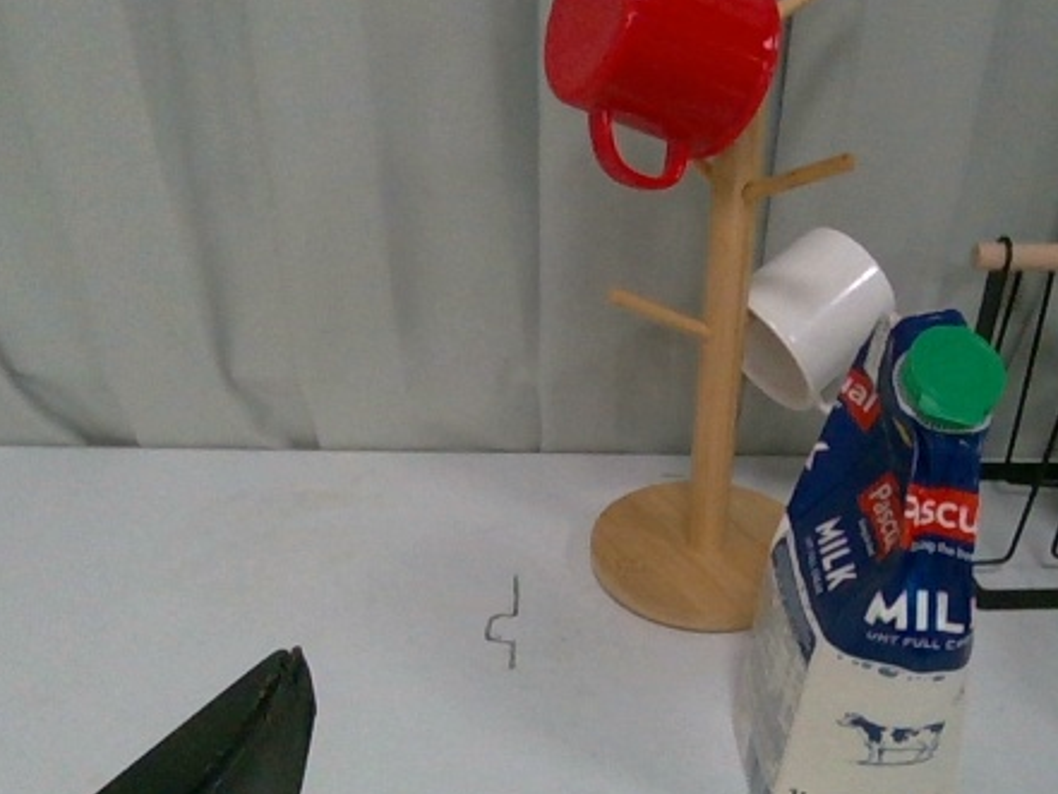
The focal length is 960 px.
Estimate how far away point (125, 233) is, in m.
0.510
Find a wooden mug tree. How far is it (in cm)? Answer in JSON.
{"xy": [677, 550], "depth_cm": 51.6}
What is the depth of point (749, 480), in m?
0.604
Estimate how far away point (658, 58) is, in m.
0.346
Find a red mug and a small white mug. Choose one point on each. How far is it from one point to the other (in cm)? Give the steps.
Red mug: pixel (660, 37), depth ≈ 34.2 cm
Small white mug: pixel (821, 298), depth ≈ 45.2 cm
Gap across the image ≈ 11.2 cm
Depth gap = 45.2 − 34.2 = 11.0 cm
Total distance = √(gap across the image² + depth gap²) = √(11.2² + 11.0²) = 15.7 cm
